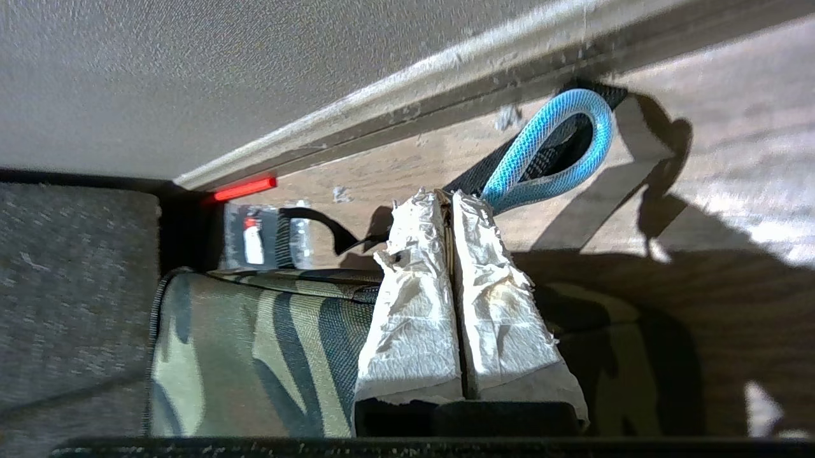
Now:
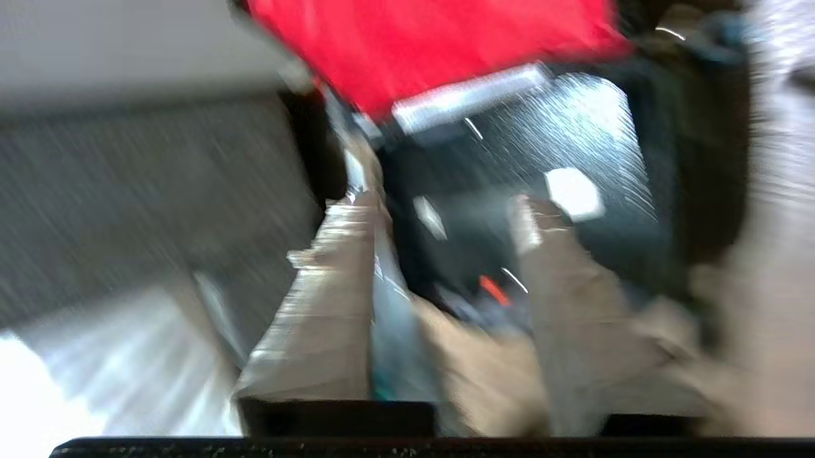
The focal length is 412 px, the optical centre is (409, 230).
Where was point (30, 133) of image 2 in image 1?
out of view
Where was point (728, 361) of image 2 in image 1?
out of view
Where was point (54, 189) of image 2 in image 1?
out of view
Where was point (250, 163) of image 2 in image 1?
[69, 280]
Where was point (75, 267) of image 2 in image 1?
out of view
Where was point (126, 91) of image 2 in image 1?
out of view
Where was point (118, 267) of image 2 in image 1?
out of view
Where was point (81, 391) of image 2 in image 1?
out of view
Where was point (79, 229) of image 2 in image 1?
out of view
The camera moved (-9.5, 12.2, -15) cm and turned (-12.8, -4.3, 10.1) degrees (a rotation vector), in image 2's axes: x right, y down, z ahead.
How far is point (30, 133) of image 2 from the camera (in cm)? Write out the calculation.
In image 1: out of view, so can't triangulate
Depth by eye ≈ 50.3 cm
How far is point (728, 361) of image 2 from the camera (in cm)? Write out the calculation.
In image 1: out of view, so can't triangulate
Depth by eye ≈ 40.2 cm
